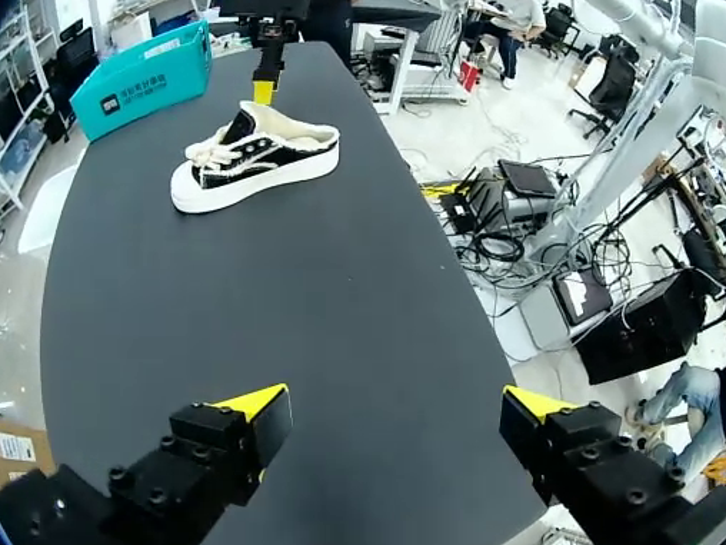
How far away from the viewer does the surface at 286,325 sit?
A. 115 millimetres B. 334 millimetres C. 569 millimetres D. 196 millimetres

B

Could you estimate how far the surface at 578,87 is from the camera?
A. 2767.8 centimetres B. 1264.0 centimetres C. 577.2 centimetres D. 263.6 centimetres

D

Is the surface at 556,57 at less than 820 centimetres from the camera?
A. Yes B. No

A

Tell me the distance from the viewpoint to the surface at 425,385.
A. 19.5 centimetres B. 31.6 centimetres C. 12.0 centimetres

B

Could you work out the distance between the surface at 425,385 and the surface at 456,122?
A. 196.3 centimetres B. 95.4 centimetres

A

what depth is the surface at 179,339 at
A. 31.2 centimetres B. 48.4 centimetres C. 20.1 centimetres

A

